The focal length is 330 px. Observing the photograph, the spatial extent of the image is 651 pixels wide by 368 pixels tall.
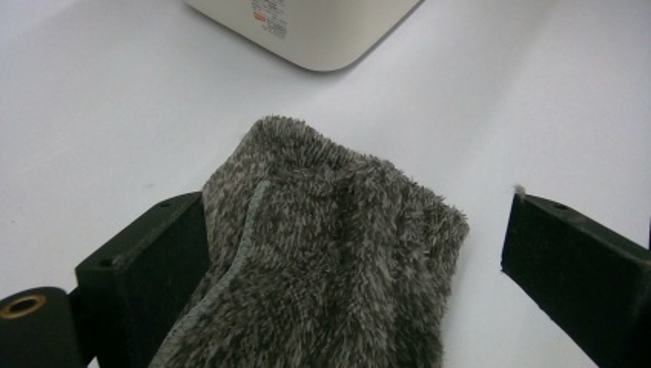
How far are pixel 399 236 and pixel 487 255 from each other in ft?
0.218

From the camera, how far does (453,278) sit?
0.558ft

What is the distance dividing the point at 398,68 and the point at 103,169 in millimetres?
204

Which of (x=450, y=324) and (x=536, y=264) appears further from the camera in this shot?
(x=450, y=324)

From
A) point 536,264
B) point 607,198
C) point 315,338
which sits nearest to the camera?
point 536,264

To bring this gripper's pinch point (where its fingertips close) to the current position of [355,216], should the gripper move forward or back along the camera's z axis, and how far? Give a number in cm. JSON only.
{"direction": "forward", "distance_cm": 2.6}

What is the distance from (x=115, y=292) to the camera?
6.1cm

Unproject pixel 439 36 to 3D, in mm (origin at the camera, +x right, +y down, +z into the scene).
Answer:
(89, -115, 258)

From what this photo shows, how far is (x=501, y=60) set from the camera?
0.806 ft

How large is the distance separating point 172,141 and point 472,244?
0.186m

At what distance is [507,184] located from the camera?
0.196m

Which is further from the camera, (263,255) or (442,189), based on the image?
(442,189)

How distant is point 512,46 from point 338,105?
147mm

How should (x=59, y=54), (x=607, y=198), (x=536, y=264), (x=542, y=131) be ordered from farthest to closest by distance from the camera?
1. (x=59, y=54)
2. (x=542, y=131)
3. (x=607, y=198)
4. (x=536, y=264)

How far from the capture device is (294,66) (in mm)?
239

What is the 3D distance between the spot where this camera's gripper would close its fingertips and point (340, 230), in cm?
4.3

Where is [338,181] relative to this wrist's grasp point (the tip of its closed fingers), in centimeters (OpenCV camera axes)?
(-0.3, -0.9, 4.5)

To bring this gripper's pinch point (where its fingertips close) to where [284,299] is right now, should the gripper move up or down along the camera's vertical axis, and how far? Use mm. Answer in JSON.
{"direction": "down", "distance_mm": 38}

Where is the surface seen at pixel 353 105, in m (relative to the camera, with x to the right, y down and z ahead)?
(0.019, -0.053, 0.224)

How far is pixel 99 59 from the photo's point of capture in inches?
9.54

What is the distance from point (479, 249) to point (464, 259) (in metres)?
0.011

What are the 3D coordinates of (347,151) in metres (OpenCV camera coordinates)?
(0.012, -0.018, 0.178)

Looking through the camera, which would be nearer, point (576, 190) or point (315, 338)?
point (315, 338)

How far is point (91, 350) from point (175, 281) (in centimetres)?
2.1

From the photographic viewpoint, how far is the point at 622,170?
0.660 ft

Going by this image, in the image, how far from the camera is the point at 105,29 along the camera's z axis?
0.257 m

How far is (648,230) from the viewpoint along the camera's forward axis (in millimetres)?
183
